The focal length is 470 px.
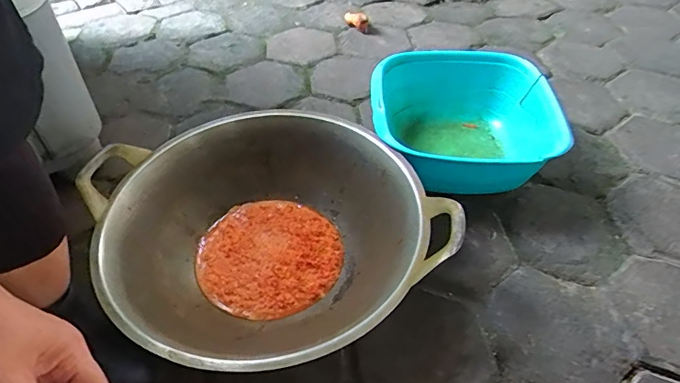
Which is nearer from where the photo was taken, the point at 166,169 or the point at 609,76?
the point at 166,169

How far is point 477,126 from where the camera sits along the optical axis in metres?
0.965

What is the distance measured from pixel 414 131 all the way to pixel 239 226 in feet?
1.411

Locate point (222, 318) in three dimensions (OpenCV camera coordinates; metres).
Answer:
(-0.167, 0.180, 0.661)

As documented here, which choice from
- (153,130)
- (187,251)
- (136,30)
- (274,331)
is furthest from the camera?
(136,30)

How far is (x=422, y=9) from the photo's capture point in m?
1.433

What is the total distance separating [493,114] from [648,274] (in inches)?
15.77

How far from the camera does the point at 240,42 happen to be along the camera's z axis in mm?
1261

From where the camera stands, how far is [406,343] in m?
0.666

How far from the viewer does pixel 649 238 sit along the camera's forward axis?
2.545 feet

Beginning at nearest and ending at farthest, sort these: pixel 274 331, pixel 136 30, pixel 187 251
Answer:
1. pixel 274 331
2. pixel 187 251
3. pixel 136 30

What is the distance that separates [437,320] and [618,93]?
72.1cm

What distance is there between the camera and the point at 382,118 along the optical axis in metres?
0.816

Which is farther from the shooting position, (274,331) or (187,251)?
(187,251)

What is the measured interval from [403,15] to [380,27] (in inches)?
3.64

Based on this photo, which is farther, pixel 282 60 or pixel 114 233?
pixel 282 60

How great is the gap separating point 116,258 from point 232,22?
0.927 meters

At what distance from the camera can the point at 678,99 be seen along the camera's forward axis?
3.338ft

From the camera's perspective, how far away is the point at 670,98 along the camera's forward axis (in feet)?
3.366

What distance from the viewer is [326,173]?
0.826 meters

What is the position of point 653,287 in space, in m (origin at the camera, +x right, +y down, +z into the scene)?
(0.482, 0.147, 0.718)

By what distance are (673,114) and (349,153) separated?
2.399 ft

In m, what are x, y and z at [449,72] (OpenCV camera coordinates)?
(0.221, -0.241, 0.942)
